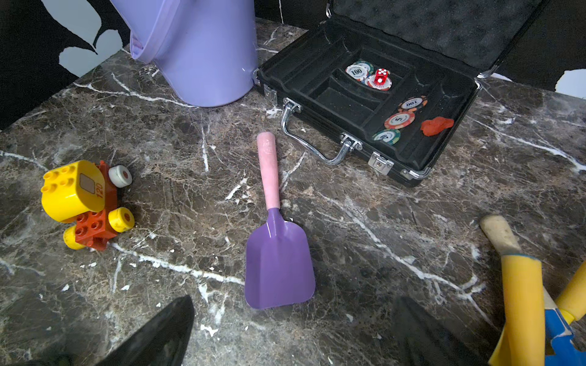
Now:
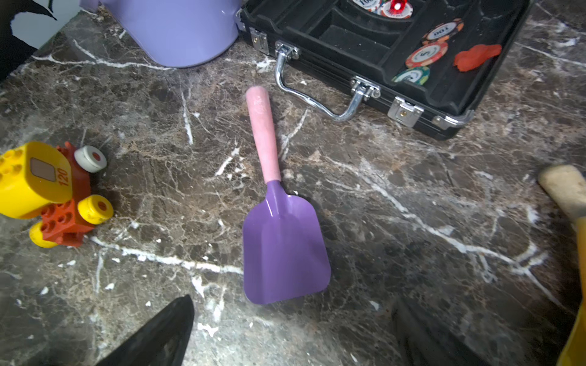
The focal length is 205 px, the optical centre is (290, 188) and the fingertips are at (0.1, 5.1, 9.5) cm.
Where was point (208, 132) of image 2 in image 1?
[222, 162]
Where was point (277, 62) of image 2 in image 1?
[283, 112]
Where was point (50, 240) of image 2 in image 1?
[80, 242]
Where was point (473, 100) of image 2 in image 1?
[431, 160]
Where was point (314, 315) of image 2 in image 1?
[300, 323]
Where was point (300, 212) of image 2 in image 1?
[294, 236]
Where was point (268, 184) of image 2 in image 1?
[269, 211]
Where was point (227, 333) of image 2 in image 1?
[225, 334]
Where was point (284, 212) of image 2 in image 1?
[280, 234]
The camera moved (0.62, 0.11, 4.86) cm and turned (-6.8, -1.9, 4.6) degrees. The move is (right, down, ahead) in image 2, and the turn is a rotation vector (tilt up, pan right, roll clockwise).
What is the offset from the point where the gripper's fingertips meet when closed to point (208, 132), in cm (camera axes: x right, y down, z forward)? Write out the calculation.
Match in image 1: (222, 162)
Lens distortion: small
With the camera's turn undone = (222, 162) rotated by (6.8, 1.9, -4.6) degrees = (225, 143)
Parallax in x = 225 - 208 = 17 px
Pixels from centre = 225 - 290 = -65 px
Depth = (focal length × move right - pixels from centre × move ahead) / parallax = (205 × 0.62 - (-65) × 4.86) / 17 = (127.1 - (-315.9)) / 17 = 443 / 17 = 26.1 cm
Right of the camera ≈ -10.4 cm
Down from the camera ≈ -6.7 cm
From the fingertips = (right, down, depth) - fingertips = (-10.4, -6.7, 26.1) - (0.1, 5.1, 9.5) = (-10.5, -11.8, 16.6) cm
Between the fingers? no
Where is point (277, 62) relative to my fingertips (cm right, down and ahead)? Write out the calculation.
Match in image 1: (283, 112)
Lens distortion: small
With the camera's turn undone = (283, 112) rotated by (6.8, 1.9, -4.6) degrees = (282, 84)
Parallax in y = 84 - 62 = 22 px
Pixels from centre = 84 - 188 = -104 px
Depth = (focal length × move down - pixels from centre × move ahead) / parallax = (205 × 0.11 - (-104) × 4.86) / 22 = (22.55 - (-505.44)) / 22 = 527.99 / 22 = 24.0 cm
Right of the camera ≈ -1.5 cm
Down from the camera ≈ -13.8 cm
From the fingertips = (right, down, depth) - fingertips = (-1.5, -13.8, 24.0) - (0.1, 5.1, 9.5) = (-1.6, -18.9, 14.5) cm
Between the fingers? no
